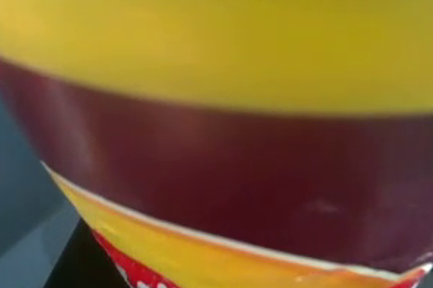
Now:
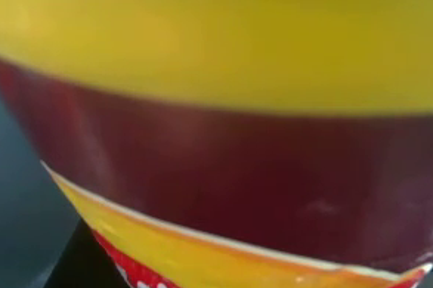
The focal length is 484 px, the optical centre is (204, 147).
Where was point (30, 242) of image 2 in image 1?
out of view
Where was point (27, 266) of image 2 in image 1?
out of view
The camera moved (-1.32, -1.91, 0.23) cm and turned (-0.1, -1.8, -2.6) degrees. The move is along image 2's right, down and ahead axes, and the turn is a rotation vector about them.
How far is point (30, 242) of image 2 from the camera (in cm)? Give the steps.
In image 1: out of view, so can't triangulate
Estimated depth ≈ 29.9 cm
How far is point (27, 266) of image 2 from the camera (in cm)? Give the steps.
In image 1: out of view, so can't triangulate
Estimated depth ≈ 29.2 cm
